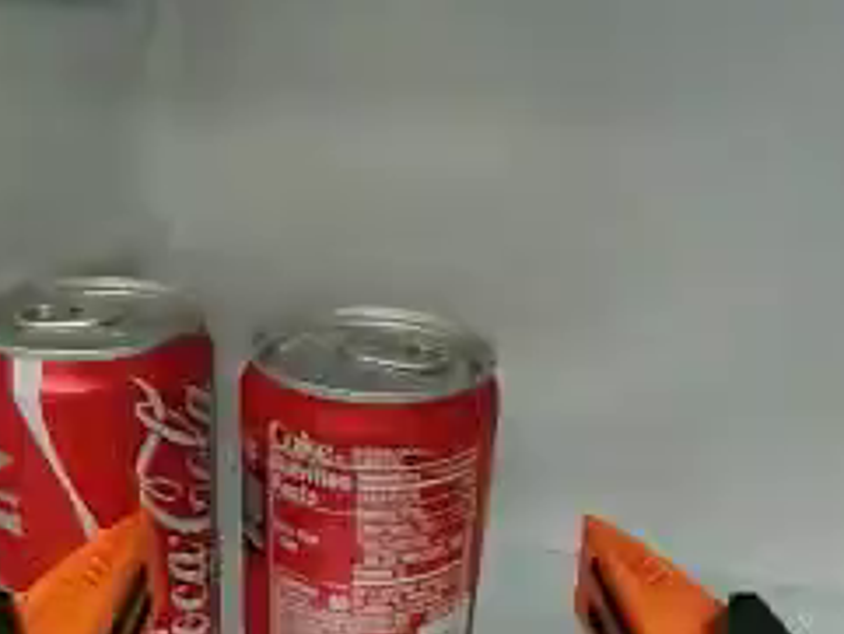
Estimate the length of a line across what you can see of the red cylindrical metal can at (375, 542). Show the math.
True size: about 5.3 cm
Opposite edges: (246, 542), (481, 542)
Size in pixels = 481 - 246 = 235 px
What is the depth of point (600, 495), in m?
0.30
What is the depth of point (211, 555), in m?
0.21
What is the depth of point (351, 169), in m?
0.28
